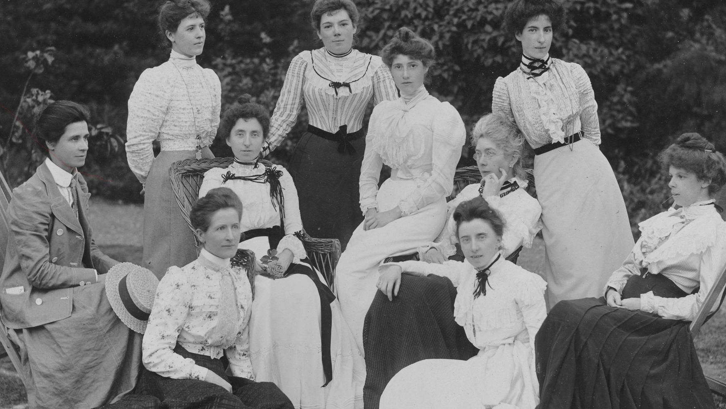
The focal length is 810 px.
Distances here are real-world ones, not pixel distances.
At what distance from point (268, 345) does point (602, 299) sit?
161 centimetres

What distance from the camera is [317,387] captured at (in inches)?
155

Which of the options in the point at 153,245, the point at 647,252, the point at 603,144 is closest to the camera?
the point at 647,252

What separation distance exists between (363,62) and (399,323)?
1763 millimetres

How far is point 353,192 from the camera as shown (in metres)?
4.84

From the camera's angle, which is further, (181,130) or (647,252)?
(181,130)

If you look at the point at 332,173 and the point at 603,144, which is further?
the point at 603,144

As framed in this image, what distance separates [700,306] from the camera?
3.46m

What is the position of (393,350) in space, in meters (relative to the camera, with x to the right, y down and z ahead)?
(0.14, 0.69, 3.80)

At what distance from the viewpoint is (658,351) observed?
3.34m

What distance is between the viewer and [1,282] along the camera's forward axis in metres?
3.93

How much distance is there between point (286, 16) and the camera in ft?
32.2

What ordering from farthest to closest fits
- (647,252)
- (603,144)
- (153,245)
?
(603,144) → (153,245) → (647,252)

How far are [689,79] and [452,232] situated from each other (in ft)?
20.1

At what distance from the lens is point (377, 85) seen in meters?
4.84

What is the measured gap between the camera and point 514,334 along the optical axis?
11.5ft

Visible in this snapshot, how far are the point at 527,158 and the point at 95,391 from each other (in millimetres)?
2497

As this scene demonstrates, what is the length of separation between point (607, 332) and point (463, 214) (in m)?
0.78

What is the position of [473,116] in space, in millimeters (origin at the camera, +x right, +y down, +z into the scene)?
(1075, -852, 7877)

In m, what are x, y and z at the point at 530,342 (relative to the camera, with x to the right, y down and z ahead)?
(0.72, 0.59, 3.48)

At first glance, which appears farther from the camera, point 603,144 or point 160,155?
point 603,144

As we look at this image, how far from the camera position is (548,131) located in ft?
13.7

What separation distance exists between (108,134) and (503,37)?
3.72 meters
